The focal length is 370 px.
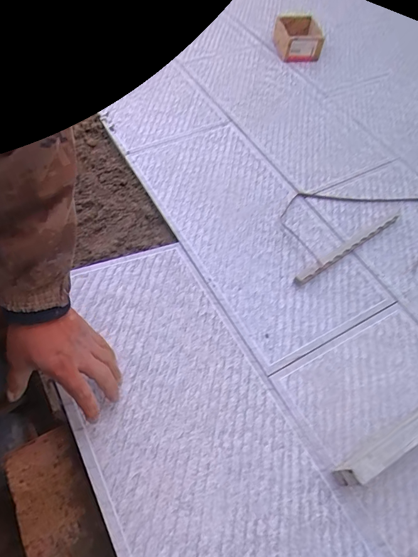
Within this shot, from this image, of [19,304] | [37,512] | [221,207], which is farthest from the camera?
[221,207]

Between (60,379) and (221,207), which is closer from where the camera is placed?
(60,379)

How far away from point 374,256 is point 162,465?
0.55m

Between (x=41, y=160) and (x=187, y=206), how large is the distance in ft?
1.55

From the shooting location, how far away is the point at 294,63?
3.461 ft

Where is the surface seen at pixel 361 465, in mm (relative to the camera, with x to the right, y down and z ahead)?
(196, 241, 472)

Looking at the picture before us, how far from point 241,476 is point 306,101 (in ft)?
2.99

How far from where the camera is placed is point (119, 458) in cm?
48.4

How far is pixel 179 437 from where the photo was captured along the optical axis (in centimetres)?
51.6

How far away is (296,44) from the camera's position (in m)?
1.02

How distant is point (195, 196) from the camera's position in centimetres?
80.1

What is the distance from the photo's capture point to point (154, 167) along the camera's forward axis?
0.83m

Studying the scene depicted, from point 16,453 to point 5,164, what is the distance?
0.42 metres

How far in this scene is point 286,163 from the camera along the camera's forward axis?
872mm

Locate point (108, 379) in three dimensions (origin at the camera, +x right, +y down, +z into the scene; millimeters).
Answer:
(-130, 130, 472)

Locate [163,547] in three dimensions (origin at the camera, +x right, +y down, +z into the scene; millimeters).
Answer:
(-54, 321, 437)

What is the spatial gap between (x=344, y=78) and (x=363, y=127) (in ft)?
0.80

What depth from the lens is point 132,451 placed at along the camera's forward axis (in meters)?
0.49

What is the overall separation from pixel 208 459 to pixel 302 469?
0.461 feet

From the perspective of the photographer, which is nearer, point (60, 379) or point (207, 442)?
point (60, 379)

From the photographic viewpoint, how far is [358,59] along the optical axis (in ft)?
3.77

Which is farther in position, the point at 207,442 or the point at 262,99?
the point at 262,99

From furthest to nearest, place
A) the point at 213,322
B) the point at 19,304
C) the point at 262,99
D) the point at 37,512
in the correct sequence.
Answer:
the point at 262,99, the point at 213,322, the point at 37,512, the point at 19,304
